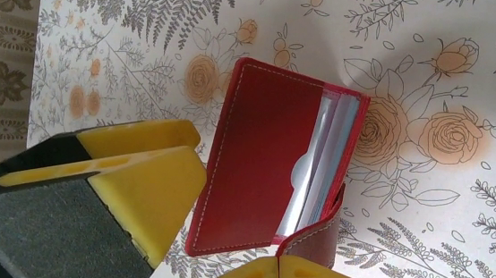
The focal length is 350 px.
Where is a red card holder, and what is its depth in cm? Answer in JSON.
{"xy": [269, 109], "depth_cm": 17.3}
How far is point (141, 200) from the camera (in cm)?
10.7
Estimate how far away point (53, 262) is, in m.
0.099
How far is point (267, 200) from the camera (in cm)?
19.0
